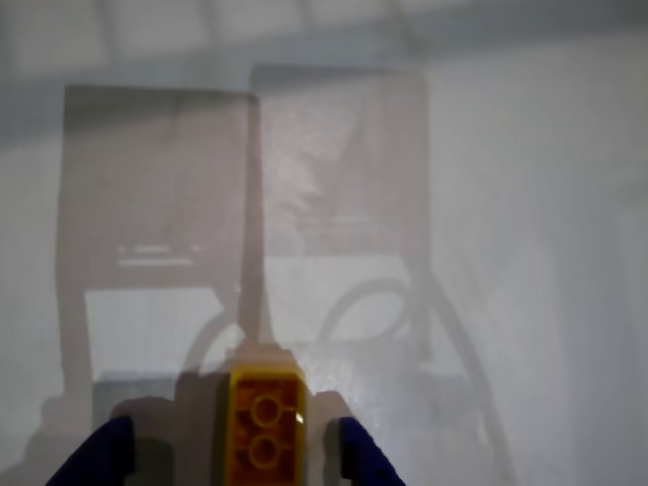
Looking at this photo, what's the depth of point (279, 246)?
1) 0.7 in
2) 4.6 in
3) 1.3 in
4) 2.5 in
2
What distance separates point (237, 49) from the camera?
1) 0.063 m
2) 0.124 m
2
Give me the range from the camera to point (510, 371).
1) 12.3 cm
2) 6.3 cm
1
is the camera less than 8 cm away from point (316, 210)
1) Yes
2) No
2
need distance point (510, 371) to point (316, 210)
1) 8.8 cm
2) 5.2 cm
1
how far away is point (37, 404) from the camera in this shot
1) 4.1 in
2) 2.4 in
1
